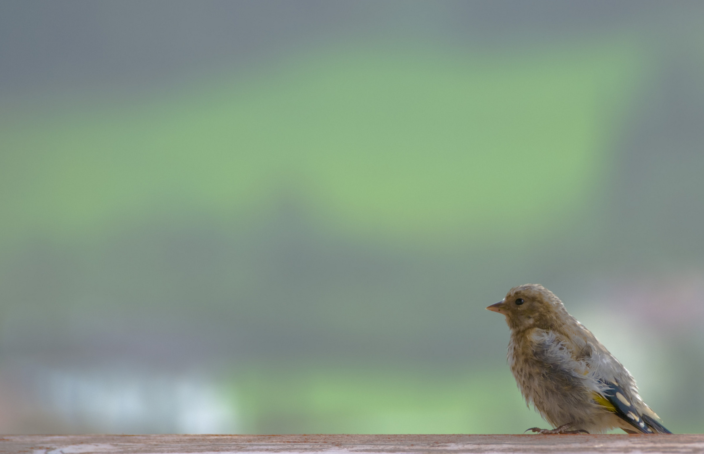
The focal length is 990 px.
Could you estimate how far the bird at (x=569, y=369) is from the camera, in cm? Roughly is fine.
Seen from the camera, the bird at (x=569, y=369) lies at a depth of 50 centimetres.
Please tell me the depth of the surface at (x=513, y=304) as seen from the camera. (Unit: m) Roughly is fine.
From the lens, the surface at (x=513, y=304) is about 0.55 metres away.
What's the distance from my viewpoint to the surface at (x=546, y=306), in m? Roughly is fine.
The distance between the lens and the surface at (x=546, y=306) is 0.54 metres.
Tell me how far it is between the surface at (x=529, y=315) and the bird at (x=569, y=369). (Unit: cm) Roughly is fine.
The Euclidean distance from the surface at (x=529, y=315) to the bird at (x=569, y=369) measures 5 centimetres.
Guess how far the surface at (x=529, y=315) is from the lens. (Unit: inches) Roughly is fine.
The surface at (x=529, y=315) has a depth from the camera of 21 inches.
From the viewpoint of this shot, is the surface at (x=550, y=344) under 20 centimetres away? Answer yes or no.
no
